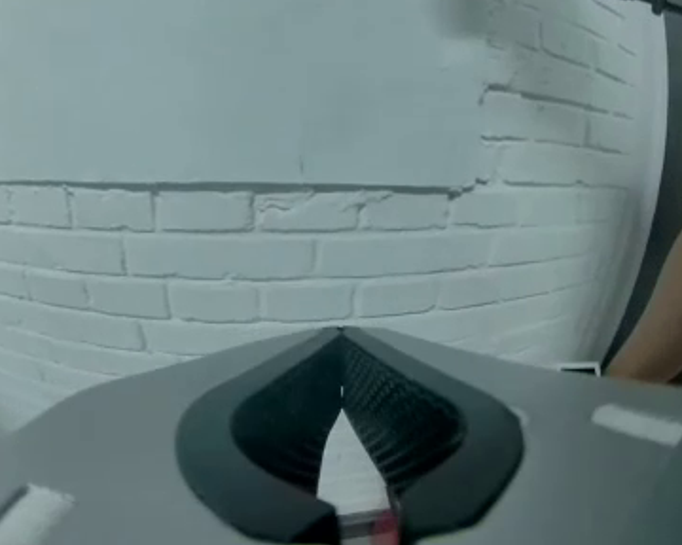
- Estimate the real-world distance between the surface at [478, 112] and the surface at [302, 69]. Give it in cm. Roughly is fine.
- 21 cm
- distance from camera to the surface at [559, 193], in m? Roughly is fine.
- 0.35 m
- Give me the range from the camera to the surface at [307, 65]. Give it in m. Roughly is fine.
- 0.24 m
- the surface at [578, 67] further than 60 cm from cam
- nope
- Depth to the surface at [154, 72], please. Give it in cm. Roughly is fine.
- 22 cm
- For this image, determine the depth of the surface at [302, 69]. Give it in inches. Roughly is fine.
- 9 in
